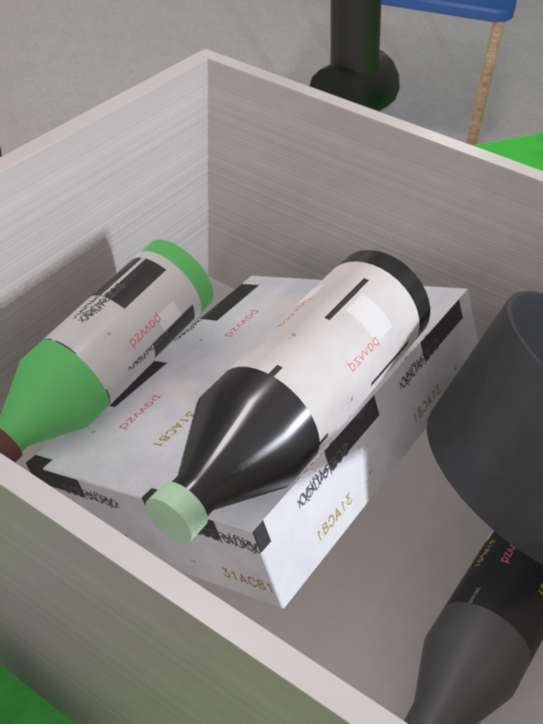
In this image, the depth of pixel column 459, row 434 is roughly 532 mm.
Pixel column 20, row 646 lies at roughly 507 mm from the camera.
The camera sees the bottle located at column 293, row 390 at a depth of 469 mm.
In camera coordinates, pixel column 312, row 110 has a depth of 664 mm.
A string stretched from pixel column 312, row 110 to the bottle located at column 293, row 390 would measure 282 mm.
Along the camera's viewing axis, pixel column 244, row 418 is 456 mm out.
